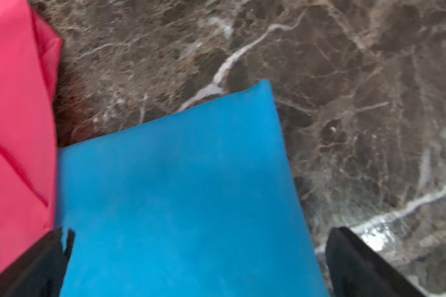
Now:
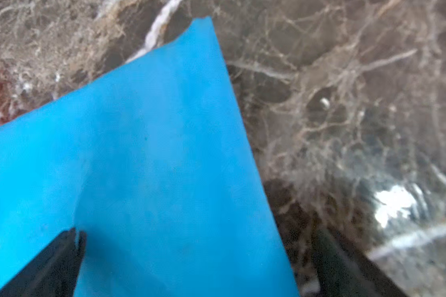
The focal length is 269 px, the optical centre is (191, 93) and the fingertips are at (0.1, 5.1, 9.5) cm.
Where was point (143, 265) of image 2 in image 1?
[213, 240]
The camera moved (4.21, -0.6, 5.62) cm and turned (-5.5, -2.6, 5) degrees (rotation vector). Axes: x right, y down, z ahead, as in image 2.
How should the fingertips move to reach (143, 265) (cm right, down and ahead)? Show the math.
Match in image 1: (213, 240)
Lens distortion: small
Without the rotation = (213, 240) rotated by (5.5, 2.6, -5) degrees = (235, 206)
Shift in x = 235 - 143 = 92 px
Pixels from centre = 235 - 191 = 44 px
Depth = (focal length · move right - pixels from centre · move ahead) / shift = (269 · 4.21 - 44 · 5.62) / 92 = (1132.49 - 247.28) / 92 = 885.21 / 92 = 9.6 cm
Right of the camera ≈ -1.7 cm
Down from the camera ≈ 5.7 cm
From the fingertips = (right, down, depth) - fingertips = (-1.7, 5.7, 9.6) - (0.1, 5.1, 9.5) = (-1.8, 0.6, 0.1) cm
Between the fingers? yes
